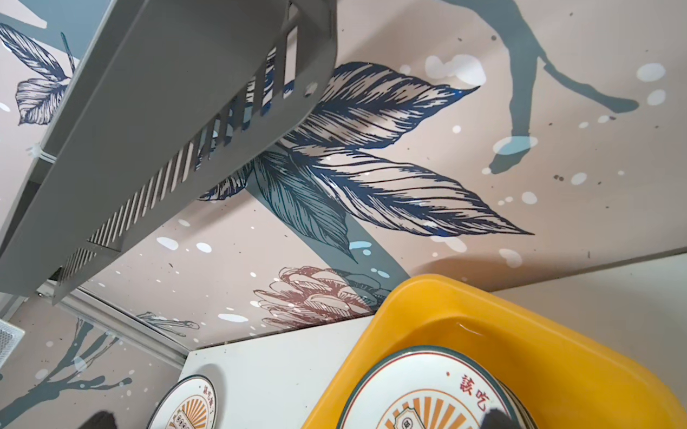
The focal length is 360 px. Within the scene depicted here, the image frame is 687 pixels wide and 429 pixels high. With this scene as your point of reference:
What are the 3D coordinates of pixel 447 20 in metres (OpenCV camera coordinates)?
(0.068, -0.122, 0.257)

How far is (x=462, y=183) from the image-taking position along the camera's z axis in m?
0.355

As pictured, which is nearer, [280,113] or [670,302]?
[280,113]

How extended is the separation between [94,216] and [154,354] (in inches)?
28.92

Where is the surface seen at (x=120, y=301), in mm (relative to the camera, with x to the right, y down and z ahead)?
(-465, 169, 704)

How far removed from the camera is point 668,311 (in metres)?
0.319

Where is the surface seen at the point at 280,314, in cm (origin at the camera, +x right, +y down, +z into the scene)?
(-11.0, 16.0, 61.0)

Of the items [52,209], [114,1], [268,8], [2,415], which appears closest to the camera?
[268,8]

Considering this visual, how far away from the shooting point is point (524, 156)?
32.4cm

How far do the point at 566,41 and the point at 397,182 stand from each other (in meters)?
0.162

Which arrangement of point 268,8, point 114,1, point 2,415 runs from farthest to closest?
point 2,415, point 114,1, point 268,8

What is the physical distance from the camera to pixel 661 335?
1.026 ft

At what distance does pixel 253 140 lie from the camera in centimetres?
14.8

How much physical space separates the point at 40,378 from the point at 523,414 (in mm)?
797

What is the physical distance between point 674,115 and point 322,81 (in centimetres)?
27.7

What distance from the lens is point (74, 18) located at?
0.961 ft

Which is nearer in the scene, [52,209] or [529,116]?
[52,209]

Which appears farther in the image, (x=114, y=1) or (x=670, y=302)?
(x=670, y=302)

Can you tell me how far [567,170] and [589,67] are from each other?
86 mm

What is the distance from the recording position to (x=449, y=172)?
350mm

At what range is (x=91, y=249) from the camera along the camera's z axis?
220mm

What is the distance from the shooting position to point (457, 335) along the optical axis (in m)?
0.401

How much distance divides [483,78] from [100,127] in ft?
0.832
